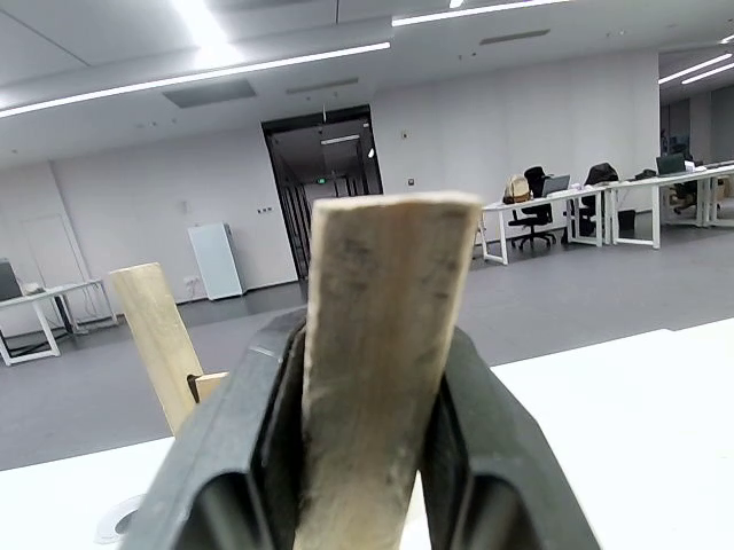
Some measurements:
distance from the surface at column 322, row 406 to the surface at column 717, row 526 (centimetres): 30.9
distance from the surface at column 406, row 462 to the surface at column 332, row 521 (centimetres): 2.2
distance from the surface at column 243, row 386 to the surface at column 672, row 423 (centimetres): 40.2
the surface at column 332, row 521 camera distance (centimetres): 7.5
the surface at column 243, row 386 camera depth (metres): 0.062
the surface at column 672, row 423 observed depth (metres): 0.312
